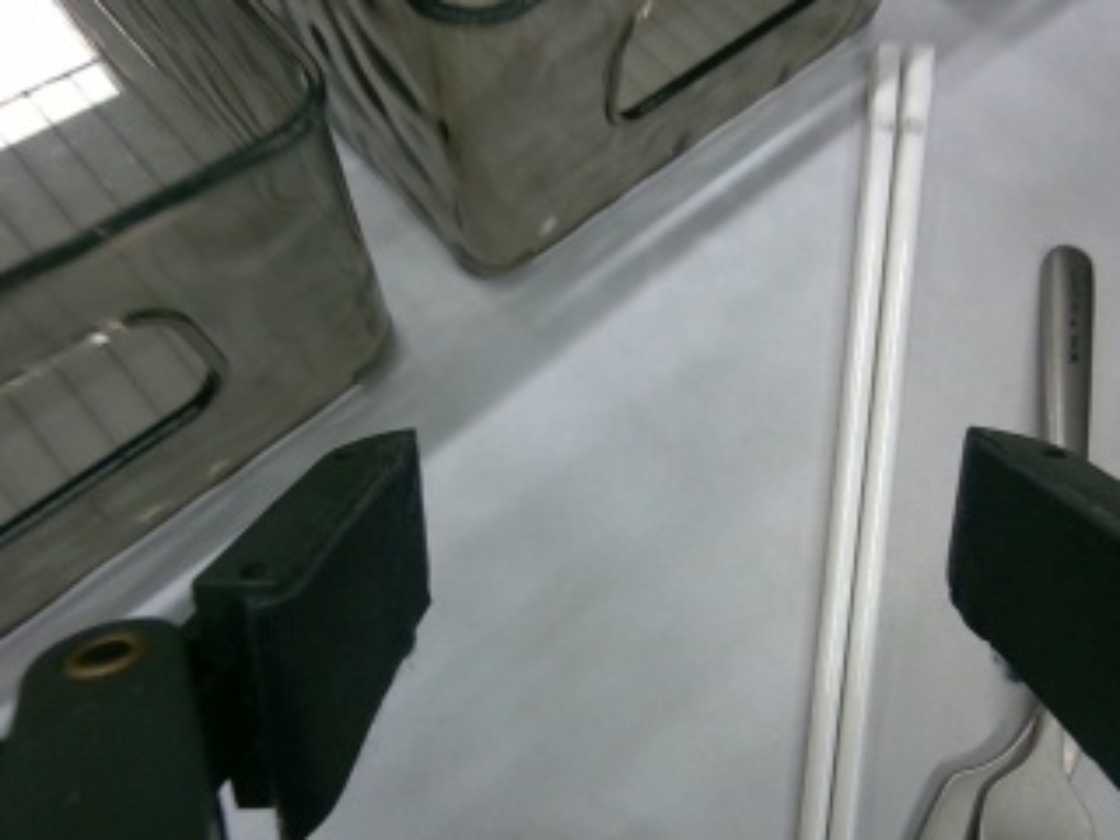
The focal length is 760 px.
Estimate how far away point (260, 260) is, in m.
0.114
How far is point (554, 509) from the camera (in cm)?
16.5
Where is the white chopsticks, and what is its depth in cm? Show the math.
Location: (873, 439)
Endpoints: (839, 440), (895, 445)
Span in the image = sqrt((895 - 839)^2 + (445 - 440)^2) = 56 px
Actual span: about 1.4 cm
Depth = focal length * actual span / span in the image = 760 * 1.4 / 56 = 19.0 cm
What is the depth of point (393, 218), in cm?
18.6
